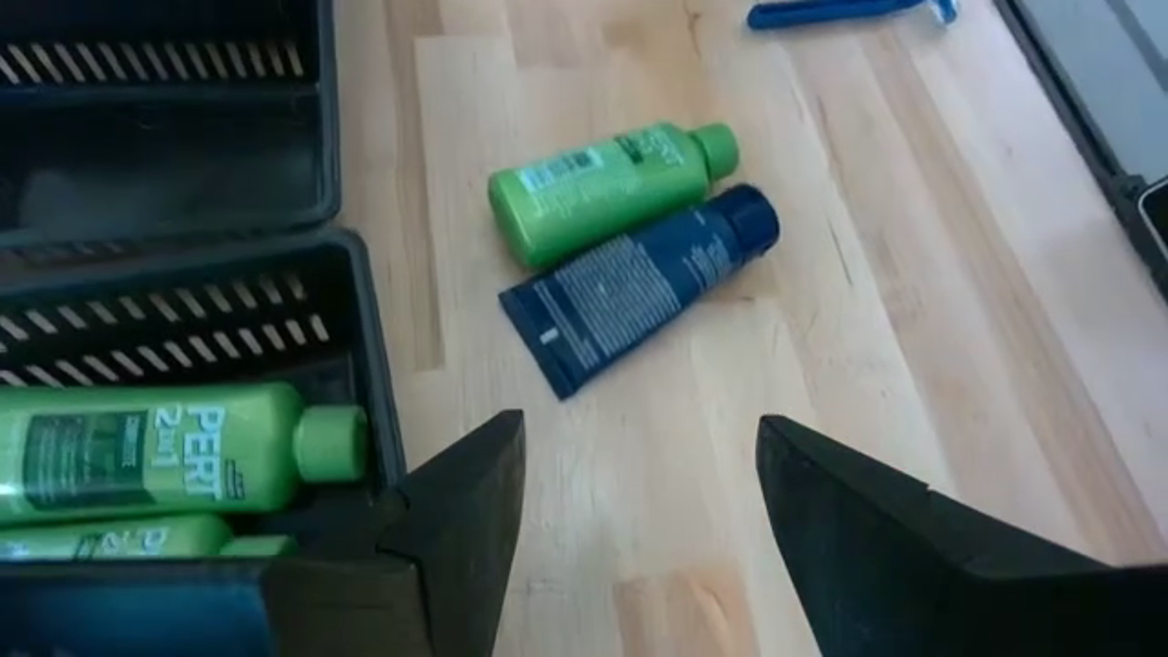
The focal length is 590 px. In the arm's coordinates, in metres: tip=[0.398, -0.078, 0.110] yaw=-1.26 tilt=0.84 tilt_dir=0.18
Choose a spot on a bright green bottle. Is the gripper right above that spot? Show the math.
Bright green bottle: at (612, 183)
Where the gripper would land: (579, 529)
Error right in the image ≈ 0.006 m
Error up in the image ≈ 0.116 m
Image right, in the arm's axes = (cos(yaw), sin(yaw)) = (cos(-1.26), sin(-1.26)) = (0.306, -0.952)
Image up, in the arm's axes = (-sin(yaw), cos(yaw)) = (0.952, 0.306)
Move = error right × image right + error up × image up = 0.006 × (0.306, -0.952) + 0.116 × (0.952, 0.306) = (0.112, 0.030) m
New position = tip + move = (0.398, -0.078) + (0.112, 0.030) = (0.510, -0.048) m
Distance to move = √(0.112² + 0.030²) = 0.116 m
Lined up (within 0.02 m)? 0.116 ≥ 0.02, so no
